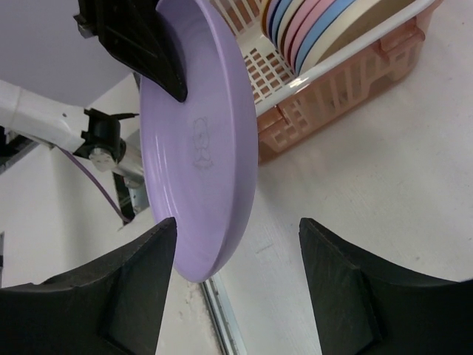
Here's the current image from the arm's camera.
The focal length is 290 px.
> Suppose the image is mirrored across its horizontal midline. Is the blue plate @ x=332, y=11 then left or right of centre?
right
> Would the part of the blue plate @ x=332, y=11 survive a crop that discards the left half of the image?
yes
